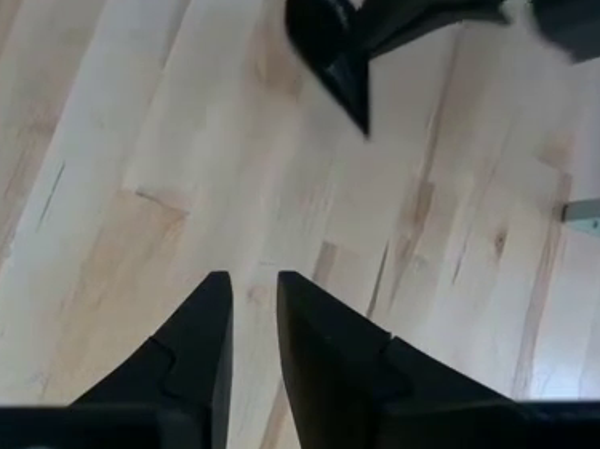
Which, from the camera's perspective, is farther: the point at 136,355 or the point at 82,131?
the point at 82,131

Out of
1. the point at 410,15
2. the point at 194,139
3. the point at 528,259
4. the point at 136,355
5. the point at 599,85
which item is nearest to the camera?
the point at 136,355

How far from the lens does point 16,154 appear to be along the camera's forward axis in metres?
0.269

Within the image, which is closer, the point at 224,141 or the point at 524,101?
the point at 224,141

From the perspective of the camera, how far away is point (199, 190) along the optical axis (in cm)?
30.9

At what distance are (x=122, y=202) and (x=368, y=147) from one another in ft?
0.540

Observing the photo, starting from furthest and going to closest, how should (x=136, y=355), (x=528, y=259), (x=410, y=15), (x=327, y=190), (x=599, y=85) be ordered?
(x=599, y=85), (x=528, y=259), (x=327, y=190), (x=410, y=15), (x=136, y=355)

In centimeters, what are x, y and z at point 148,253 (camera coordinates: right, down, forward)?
(-8.9, 1.7, 29.6)

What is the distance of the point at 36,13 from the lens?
0.277 meters

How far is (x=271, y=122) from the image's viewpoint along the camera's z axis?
329mm

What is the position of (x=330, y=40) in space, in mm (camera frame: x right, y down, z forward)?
(17, -111, 318)

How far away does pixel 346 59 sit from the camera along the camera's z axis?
308mm

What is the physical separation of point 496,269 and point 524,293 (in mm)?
28

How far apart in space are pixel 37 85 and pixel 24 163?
0.046 m

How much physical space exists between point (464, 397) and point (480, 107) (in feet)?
1.177

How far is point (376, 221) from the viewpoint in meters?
0.353

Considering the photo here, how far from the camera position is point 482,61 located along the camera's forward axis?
1.288 ft

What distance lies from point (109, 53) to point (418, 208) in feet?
0.732

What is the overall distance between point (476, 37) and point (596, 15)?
19.1 cm

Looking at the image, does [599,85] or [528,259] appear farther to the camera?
[599,85]

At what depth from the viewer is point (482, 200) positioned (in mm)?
386

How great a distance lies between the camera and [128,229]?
11.49 inches

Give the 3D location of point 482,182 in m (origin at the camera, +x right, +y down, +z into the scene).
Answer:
(0.125, -0.029, 0.387)
